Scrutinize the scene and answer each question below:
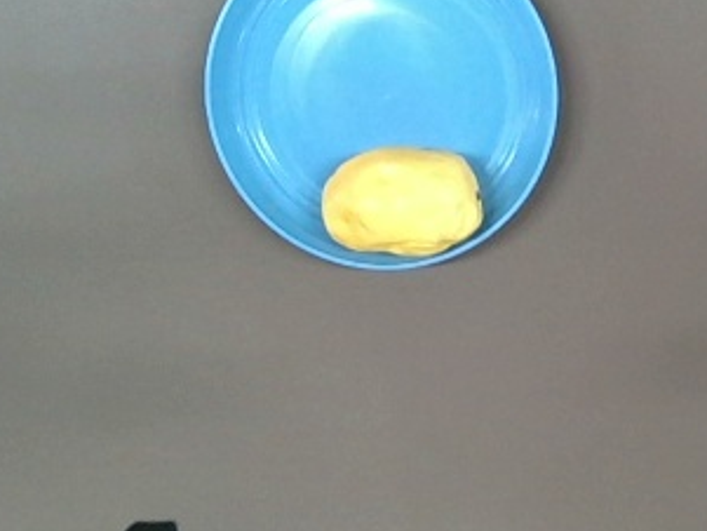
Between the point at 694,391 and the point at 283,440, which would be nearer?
the point at 694,391

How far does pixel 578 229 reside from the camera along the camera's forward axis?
534 millimetres

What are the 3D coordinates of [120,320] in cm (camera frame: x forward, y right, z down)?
(60.8, -14.3, 3.4)

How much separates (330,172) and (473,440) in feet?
0.628

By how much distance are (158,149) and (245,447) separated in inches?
7.78

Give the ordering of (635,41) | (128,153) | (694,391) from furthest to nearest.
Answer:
1. (128,153)
2. (694,391)
3. (635,41)

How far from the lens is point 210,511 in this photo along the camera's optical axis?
0.629m

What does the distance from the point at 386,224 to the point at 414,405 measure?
13.6cm

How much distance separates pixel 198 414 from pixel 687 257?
1.066 feet

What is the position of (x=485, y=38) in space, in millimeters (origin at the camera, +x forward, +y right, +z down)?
(514, 75, -131)

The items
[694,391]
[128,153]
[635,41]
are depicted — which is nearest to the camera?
[635,41]

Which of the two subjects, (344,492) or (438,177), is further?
(344,492)

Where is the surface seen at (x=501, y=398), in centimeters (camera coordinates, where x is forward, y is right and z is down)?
(57.0, 9.3, 8.3)

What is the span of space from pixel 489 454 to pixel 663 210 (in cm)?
19.1

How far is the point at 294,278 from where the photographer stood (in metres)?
0.578

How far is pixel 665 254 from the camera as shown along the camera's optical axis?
52.6 centimetres

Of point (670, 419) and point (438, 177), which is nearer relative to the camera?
point (438, 177)

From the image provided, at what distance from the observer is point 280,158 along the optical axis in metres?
0.555

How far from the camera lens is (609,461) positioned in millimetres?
566

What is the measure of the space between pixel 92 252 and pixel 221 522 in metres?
0.195

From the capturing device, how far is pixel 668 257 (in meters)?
0.527

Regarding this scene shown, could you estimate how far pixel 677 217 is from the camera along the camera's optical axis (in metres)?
0.519

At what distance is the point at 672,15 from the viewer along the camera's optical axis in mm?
492
